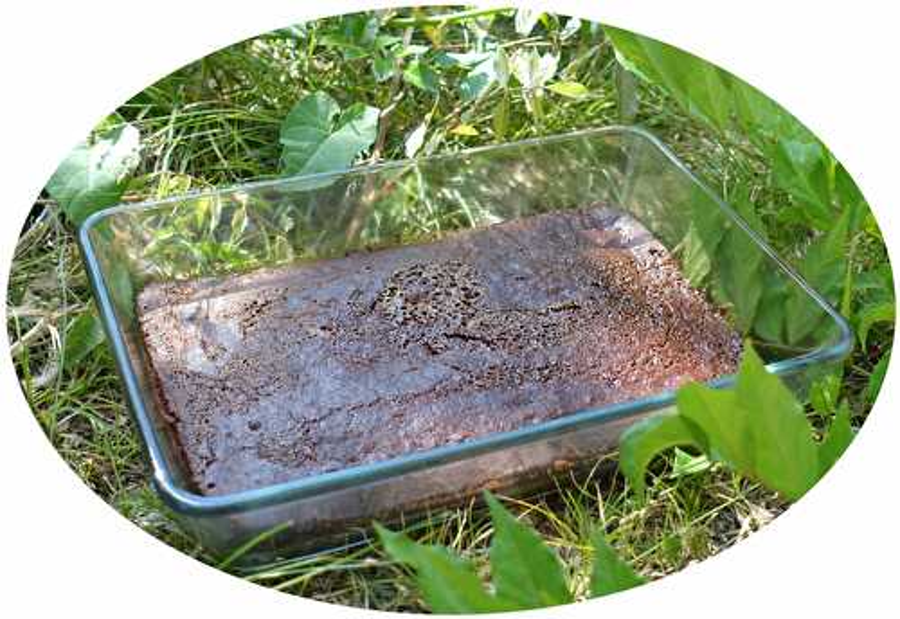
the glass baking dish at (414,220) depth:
107 cm.
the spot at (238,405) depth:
96 cm.
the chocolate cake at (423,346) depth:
101 cm.
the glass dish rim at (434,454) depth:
85 cm.
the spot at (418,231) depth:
108 cm.
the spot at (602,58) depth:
119 cm.
